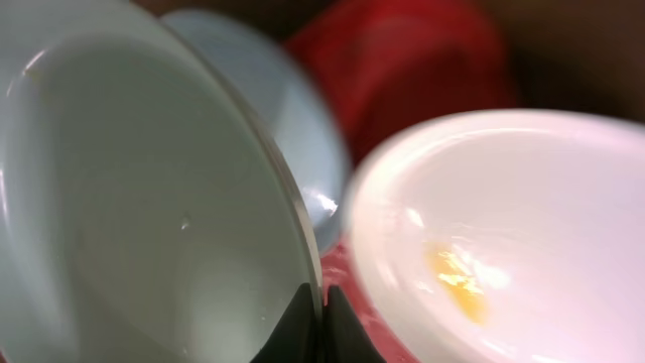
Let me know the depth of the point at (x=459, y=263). 18.0 cm
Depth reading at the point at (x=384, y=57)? 16.8 cm
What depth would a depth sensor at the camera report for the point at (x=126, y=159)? 11.0 cm
